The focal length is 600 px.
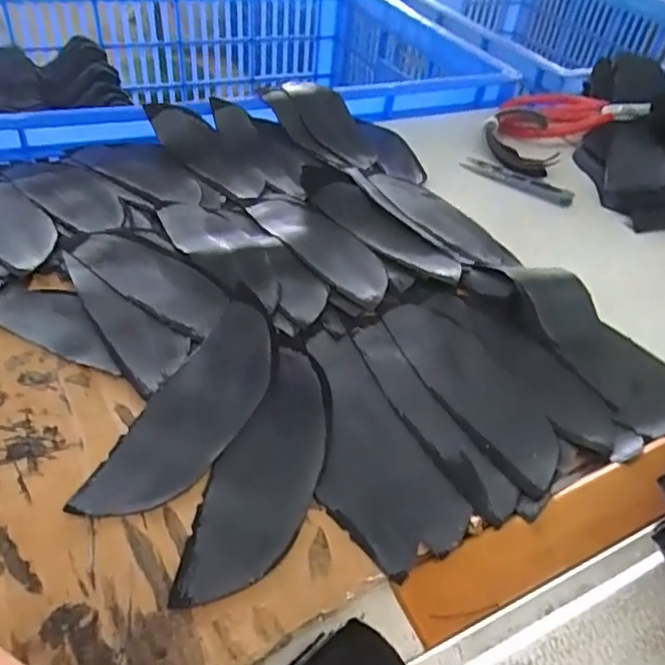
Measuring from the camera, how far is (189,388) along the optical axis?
1.030ft

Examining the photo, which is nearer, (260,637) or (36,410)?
(260,637)

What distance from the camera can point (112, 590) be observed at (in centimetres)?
23.6

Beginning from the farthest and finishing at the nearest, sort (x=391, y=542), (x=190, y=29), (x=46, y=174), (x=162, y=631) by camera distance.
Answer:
(x=190, y=29) → (x=46, y=174) → (x=391, y=542) → (x=162, y=631)

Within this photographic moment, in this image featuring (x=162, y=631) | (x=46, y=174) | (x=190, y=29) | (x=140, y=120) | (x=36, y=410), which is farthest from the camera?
(x=190, y=29)

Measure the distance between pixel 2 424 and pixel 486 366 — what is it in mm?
255

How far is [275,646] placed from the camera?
9.02 inches

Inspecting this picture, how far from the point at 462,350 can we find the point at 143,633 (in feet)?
0.718

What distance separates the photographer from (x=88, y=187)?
0.444 metres

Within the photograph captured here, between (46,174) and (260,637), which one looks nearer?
(260,637)

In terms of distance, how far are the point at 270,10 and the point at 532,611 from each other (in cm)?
99.1

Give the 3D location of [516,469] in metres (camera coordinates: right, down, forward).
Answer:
(0.089, 0.066, 0.291)

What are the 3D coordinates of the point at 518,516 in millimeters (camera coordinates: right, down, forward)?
(84, 83, 271)

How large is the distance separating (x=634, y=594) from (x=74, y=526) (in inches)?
8.95

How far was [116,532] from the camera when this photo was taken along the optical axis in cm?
25.4

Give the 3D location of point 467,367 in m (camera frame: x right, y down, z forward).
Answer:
(0.076, 0.020, 0.341)

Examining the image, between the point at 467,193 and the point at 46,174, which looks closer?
the point at 46,174

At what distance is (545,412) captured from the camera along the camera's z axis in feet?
1.051

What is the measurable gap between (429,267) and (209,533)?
9.06 inches

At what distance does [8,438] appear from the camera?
28.4 cm

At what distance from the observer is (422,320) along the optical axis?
37.1 cm

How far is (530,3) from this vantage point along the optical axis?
1.321m

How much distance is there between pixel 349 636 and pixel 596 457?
15.2 cm
